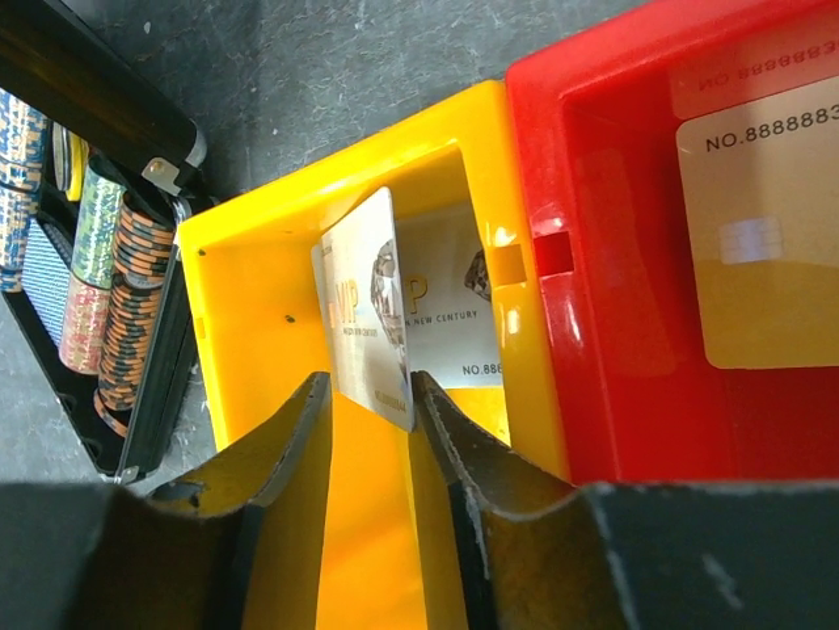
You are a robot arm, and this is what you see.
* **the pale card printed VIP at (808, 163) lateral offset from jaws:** 8.4 centimeters right
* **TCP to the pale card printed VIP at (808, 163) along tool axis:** 1.0 centimeters
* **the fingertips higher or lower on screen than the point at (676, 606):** higher
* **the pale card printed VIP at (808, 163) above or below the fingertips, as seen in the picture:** above
